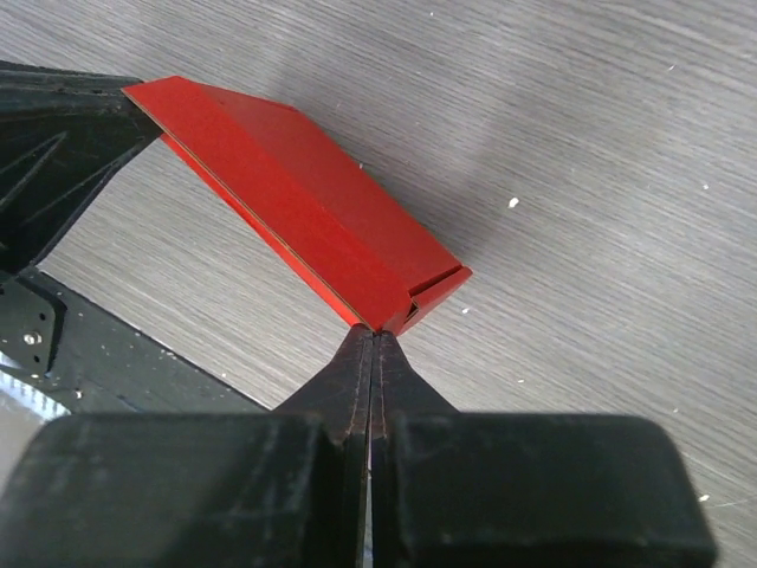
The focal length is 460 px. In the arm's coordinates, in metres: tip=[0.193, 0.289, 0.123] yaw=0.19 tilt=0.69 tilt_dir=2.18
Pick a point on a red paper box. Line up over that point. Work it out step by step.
Red paper box: pixel (380, 269)
Where the gripper would land: (438, 269)
Error right in the picture ~ -0.001 m
Error up in the picture ~ 0.021 m
Picture right, in the arm's axes = (cos(yaw), sin(yaw)) = (cos(0.19), sin(0.19)) = (0.982, 0.189)
Picture up, in the arm's axes = (-sin(yaw), cos(yaw)) = (-0.189, 0.982)
Move = error right * picture right + error up * picture up = -0.001 * (0.982, 0.189) + 0.021 * (-0.189, 0.982) = (-0.005, 0.020) m
Target = tip + move = (0.193, 0.289) + (-0.005, 0.020) = (0.188, 0.309) m
Length of the move = sqrt((-0.005)**2 + 0.020**2) = 0.021 m
Lined up to begin with (within 0.02 m)? 0.021 >= 0.02, so no
